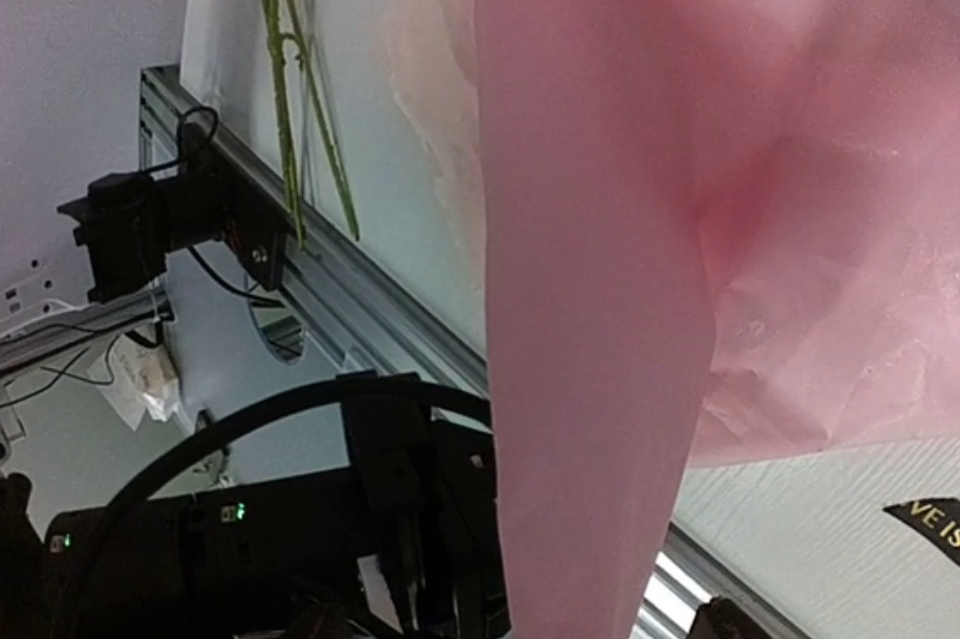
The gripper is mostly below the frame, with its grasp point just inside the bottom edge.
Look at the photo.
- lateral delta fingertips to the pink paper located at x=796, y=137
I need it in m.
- Should be 0.103 meters right.
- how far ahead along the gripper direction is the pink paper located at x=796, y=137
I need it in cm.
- 14.9 centimeters.
